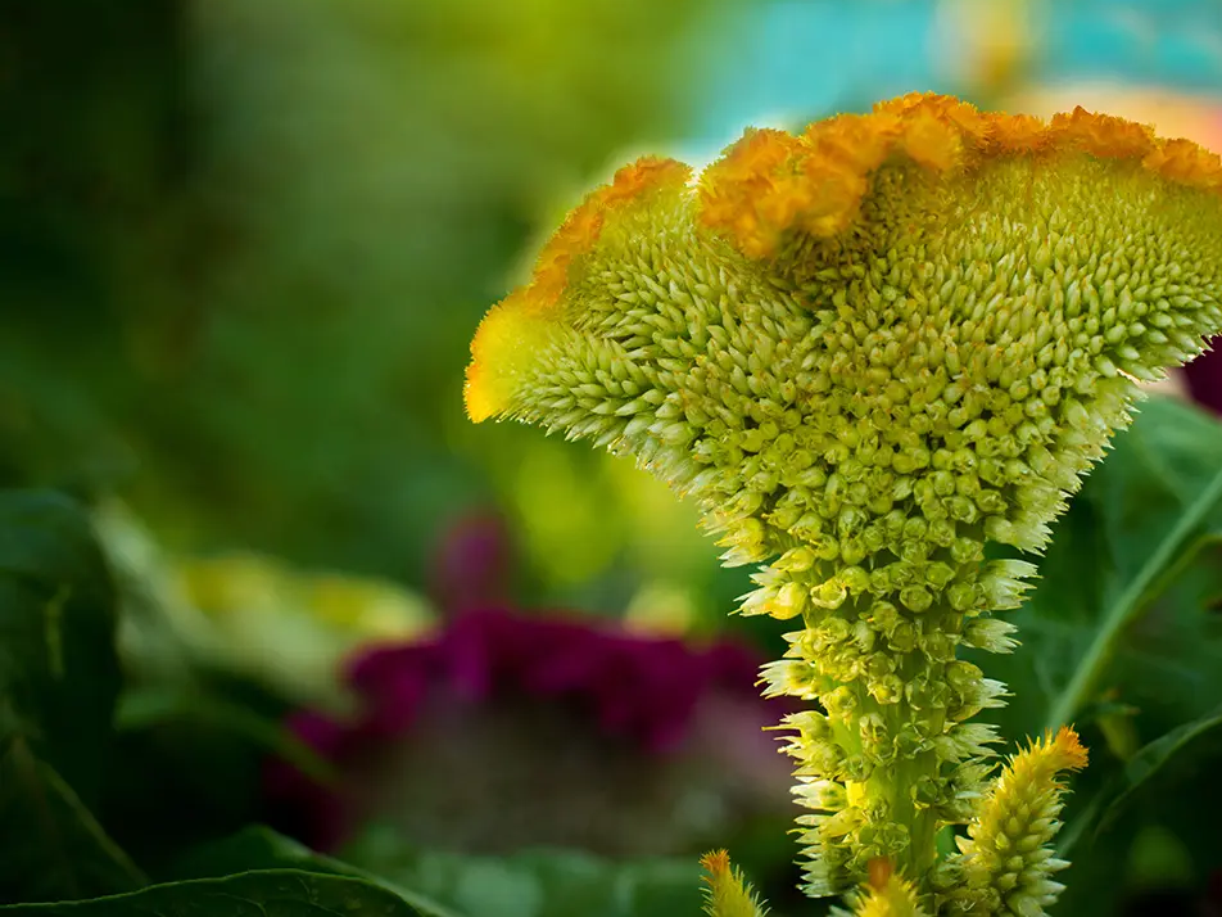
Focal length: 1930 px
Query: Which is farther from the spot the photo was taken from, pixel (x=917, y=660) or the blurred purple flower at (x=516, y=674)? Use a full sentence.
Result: Out of pixel (x=917, y=660) and the blurred purple flower at (x=516, y=674), the one further from the camera is the blurred purple flower at (x=516, y=674).
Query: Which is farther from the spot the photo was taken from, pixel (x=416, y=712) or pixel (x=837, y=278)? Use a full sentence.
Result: Out of pixel (x=416, y=712) and pixel (x=837, y=278), the one further from the camera is pixel (x=416, y=712).
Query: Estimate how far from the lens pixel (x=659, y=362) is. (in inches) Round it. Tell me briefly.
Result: Looking through the camera, pixel (x=659, y=362) is about 7 inches away.
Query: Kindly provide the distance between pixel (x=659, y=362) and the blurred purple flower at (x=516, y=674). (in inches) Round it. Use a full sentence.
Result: Measured point to point, pixel (x=659, y=362) and the blurred purple flower at (x=516, y=674) are 6 inches apart.
